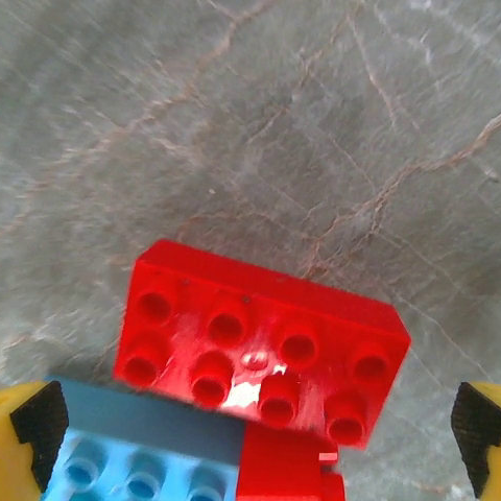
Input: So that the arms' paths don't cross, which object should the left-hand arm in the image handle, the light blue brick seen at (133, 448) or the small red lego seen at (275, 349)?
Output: the light blue brick
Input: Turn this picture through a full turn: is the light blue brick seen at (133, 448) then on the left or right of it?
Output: left
